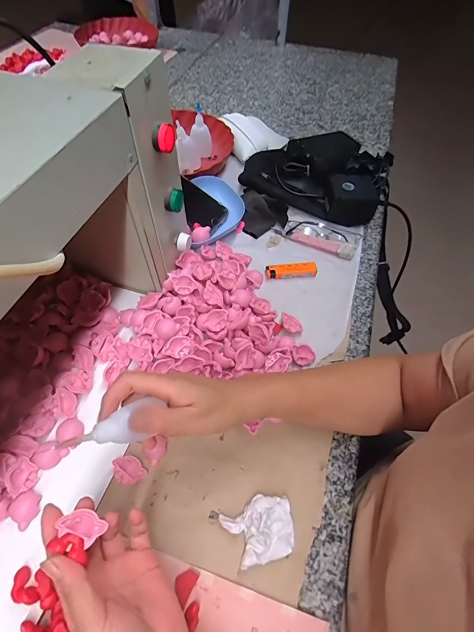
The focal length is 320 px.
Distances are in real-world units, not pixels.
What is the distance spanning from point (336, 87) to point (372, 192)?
2.070 feet

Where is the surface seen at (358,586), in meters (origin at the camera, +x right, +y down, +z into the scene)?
(0.115, 0.256, 0.306)

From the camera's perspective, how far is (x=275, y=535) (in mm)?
331

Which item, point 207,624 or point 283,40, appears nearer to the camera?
point 207,624

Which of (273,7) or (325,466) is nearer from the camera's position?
(325,466)

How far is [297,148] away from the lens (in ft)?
2.258

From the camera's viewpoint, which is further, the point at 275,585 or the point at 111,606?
the point at 275,585

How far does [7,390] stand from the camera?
38.0cm

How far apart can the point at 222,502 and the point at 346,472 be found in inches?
5.71

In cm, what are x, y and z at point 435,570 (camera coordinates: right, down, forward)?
(14.2, 18.2, 23.0)

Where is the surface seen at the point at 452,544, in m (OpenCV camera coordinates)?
(0.152, 0.161, 0.228)

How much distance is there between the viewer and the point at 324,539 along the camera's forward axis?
1.104 ft

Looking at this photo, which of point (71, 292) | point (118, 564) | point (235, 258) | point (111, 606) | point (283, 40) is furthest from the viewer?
point (283, 40)

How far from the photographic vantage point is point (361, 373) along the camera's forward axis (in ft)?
1.227

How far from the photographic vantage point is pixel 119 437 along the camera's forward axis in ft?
0.839

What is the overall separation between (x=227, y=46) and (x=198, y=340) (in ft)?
4.035

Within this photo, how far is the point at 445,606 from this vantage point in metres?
0.214

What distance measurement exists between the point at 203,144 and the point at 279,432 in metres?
0.602

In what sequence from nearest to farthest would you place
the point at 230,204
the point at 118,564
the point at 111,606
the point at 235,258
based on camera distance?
the point at 111,606
the point at 118,564
the point at 235,258
the point at 230,204

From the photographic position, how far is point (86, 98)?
26.5 centimetres

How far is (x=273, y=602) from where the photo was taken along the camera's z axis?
1.003 ft

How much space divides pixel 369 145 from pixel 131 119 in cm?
65.7

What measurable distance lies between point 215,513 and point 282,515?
0.071 metres
